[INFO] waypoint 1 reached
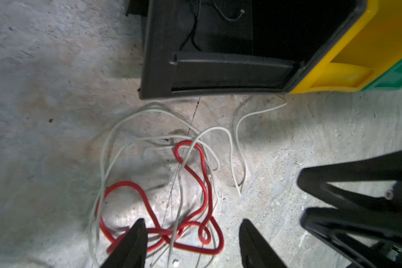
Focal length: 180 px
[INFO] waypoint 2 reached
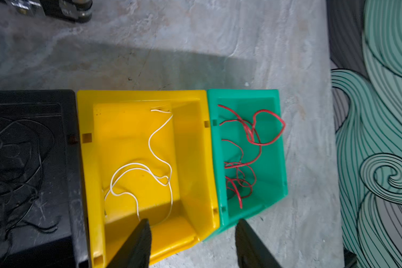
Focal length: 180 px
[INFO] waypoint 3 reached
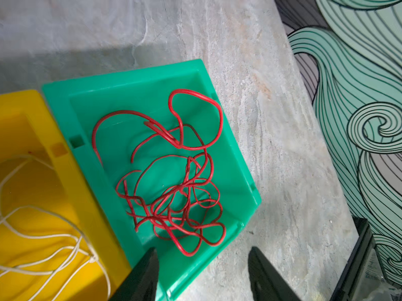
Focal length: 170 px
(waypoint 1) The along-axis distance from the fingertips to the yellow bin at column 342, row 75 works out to 10 cm.
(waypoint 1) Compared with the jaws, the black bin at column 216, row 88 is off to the right.
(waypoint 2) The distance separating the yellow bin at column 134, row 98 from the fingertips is 11 cm.
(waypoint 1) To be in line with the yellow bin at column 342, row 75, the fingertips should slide 14 cm to the right.
